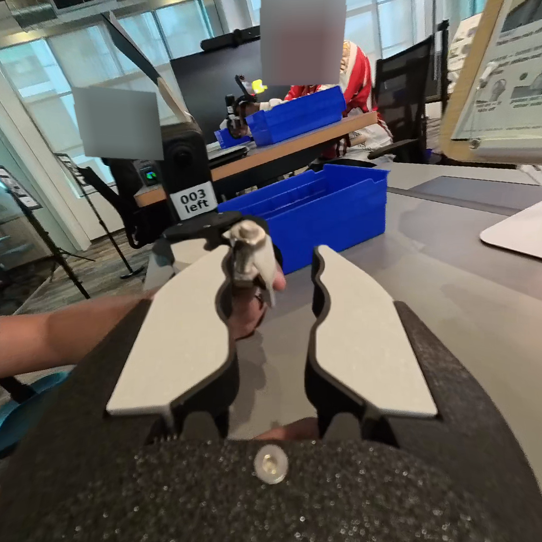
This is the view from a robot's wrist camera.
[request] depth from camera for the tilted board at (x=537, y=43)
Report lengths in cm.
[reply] 26.8 centimetres
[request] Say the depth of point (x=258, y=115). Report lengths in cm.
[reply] 90.4 centimetres
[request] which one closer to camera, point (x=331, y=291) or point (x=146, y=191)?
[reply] Point (x=331, y=291)
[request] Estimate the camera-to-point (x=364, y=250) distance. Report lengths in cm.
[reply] 44.5 centimetres
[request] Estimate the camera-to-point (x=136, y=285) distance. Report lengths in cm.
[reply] 265.1 centimetres
